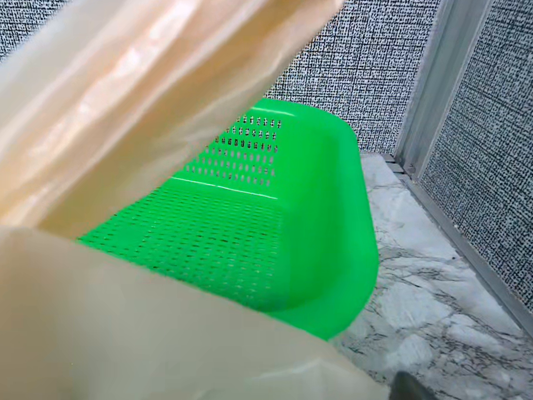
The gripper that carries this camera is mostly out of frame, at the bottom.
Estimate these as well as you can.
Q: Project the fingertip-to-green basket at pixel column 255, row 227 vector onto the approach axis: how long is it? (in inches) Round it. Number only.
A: 9
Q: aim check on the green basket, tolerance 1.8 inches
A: no
